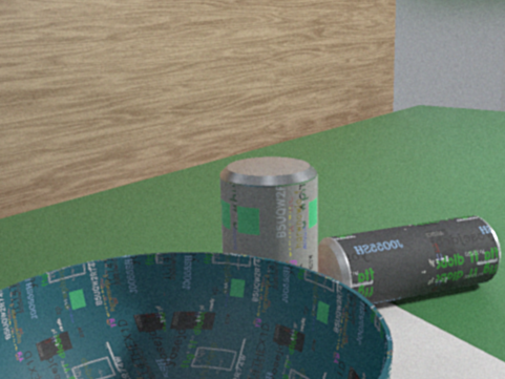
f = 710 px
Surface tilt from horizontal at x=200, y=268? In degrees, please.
around 86 deg
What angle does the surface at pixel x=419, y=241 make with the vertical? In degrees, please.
around 52 deg
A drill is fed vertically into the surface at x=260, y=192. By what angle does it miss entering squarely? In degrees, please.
around 90 deg
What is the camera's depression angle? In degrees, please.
around 15 deg
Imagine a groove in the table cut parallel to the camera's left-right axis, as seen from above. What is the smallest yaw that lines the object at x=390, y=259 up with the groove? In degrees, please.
around 22 deg
